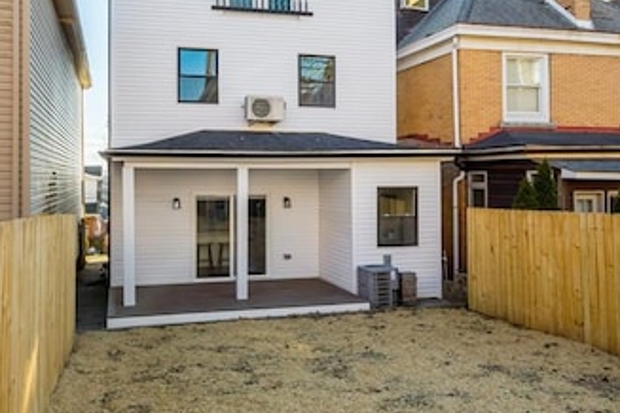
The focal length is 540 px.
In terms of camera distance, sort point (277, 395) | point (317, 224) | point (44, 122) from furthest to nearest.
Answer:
point (317, 224) > point (44, 122) > point (277, 395)

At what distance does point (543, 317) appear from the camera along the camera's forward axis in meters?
9.25

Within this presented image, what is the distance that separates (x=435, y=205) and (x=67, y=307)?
745 centimetres

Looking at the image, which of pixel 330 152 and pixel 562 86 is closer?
pixel 330 152

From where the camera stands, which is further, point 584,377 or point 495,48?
point 495,48

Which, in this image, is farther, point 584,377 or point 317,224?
point 317,224

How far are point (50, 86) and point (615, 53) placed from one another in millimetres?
13934

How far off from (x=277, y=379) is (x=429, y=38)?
10.2 m

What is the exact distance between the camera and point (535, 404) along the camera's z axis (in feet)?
20.5

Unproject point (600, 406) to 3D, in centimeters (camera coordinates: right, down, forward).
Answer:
(292, 200, 628)

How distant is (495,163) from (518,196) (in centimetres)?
198

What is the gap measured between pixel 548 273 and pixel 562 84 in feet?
23.2

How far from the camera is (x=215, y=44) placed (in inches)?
449

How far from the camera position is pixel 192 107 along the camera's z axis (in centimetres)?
1137

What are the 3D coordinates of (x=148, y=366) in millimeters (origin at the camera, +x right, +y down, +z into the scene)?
(-2099, 2037, 7005)

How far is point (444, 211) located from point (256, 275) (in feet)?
16.8

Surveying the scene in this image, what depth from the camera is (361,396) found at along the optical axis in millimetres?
6256

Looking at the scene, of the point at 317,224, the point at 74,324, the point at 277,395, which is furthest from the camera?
the point at 317,224

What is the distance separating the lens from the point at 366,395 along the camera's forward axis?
20.8ft

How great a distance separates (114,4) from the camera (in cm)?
1060

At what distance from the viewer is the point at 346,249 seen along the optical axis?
11425 millimetres

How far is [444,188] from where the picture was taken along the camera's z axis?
14.1m

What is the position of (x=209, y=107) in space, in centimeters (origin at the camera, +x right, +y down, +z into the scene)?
(-222, -219, 1151)
